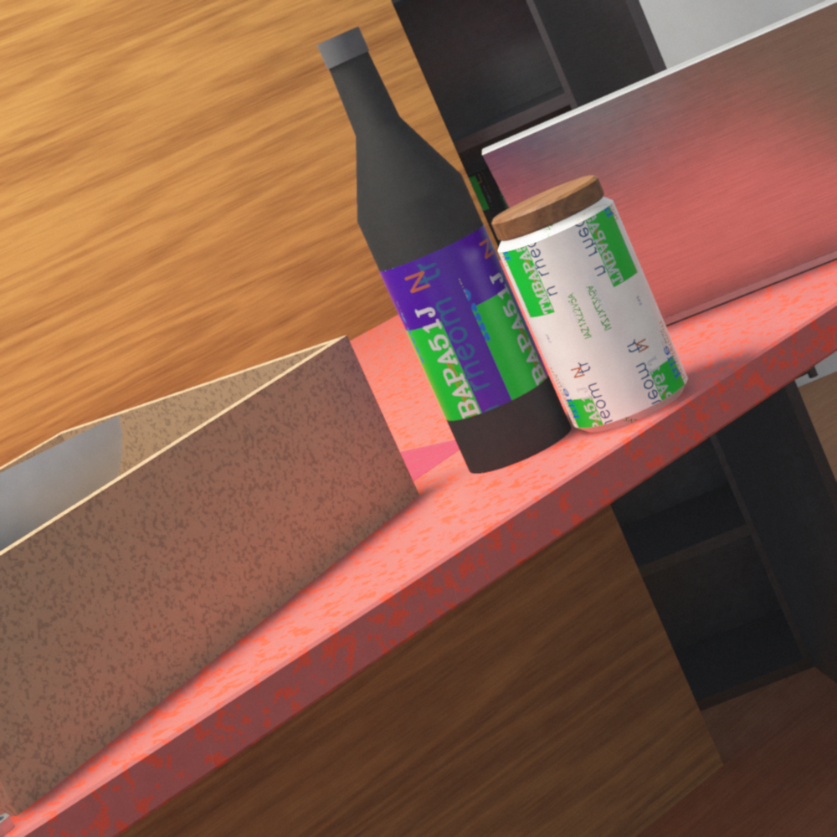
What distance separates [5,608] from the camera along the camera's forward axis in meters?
0.986

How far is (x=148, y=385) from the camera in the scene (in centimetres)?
204.8

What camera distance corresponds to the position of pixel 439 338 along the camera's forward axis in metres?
1.223

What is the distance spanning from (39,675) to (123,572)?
0.282ft

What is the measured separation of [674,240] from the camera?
1.414 metres

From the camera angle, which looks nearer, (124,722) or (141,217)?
(124,722)

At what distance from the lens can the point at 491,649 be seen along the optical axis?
2.270 meters

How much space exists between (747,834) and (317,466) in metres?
1.238

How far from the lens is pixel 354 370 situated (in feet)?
4.088

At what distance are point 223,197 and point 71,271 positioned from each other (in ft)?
0.685

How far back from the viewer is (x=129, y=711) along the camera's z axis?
3.393ft

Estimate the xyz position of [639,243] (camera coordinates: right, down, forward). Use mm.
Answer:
(168, -133, 1416)

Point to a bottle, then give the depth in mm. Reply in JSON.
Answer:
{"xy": [444, 277], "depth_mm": 1211}

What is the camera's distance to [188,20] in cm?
211.5

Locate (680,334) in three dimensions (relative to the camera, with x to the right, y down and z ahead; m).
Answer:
(0.197, -0.063, 1.406)

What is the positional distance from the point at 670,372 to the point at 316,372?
0.229 m

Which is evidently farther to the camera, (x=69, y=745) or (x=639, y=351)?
(x=639, y=351)

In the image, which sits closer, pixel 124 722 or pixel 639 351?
pixel 124 722
